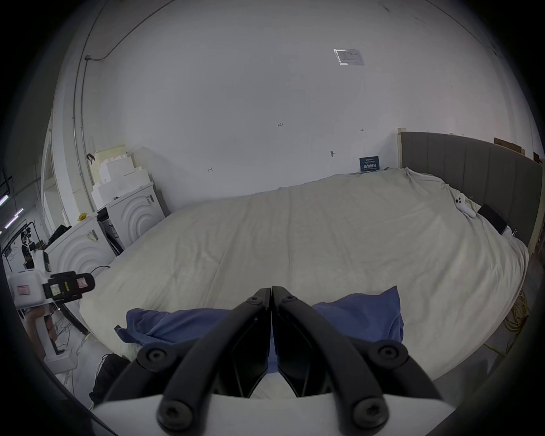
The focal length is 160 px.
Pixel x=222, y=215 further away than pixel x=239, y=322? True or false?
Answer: True
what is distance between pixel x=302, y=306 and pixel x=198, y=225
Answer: 0.862 m
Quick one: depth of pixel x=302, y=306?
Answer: 0.075 m
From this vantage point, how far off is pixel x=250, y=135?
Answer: 1.110 m
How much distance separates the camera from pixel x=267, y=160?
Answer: 1.184 m
